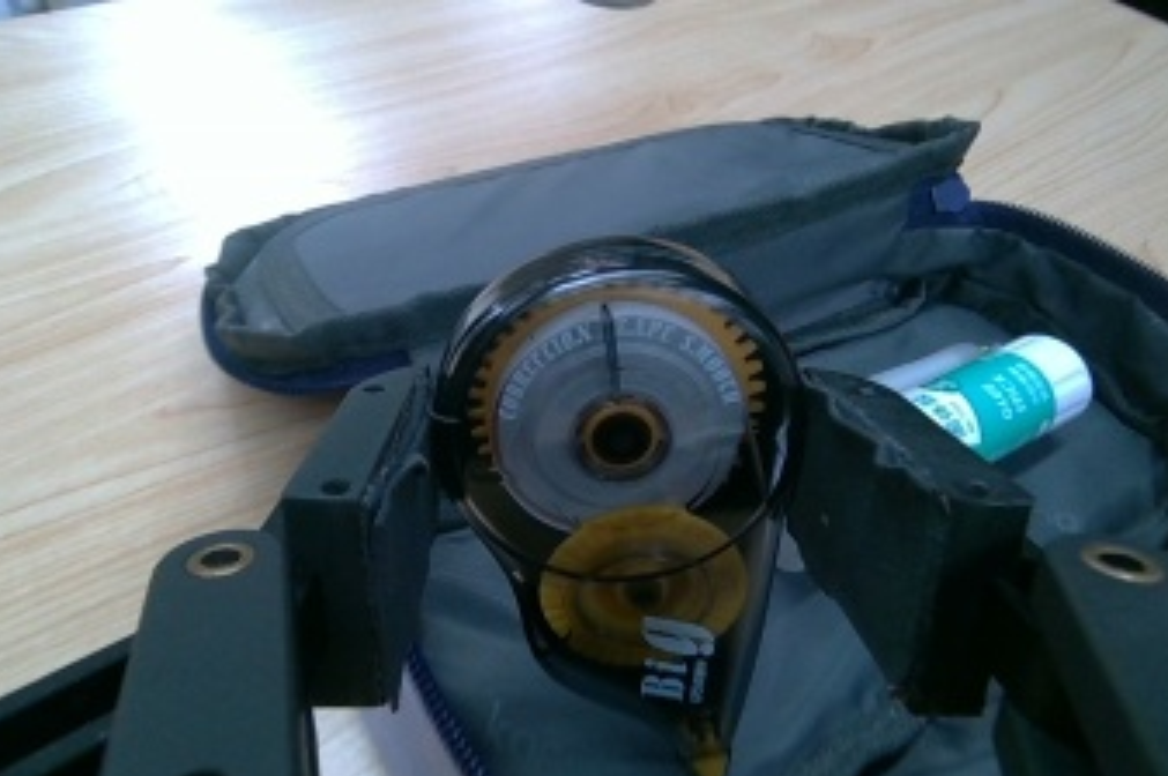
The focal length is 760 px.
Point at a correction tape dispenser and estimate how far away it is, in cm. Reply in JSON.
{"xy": [622, 469], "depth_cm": 9.8}
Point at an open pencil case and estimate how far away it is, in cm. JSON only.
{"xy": [920, 767], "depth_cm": 13.7}
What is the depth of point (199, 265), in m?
0.235
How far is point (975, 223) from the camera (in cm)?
22.0
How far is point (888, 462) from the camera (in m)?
0.079
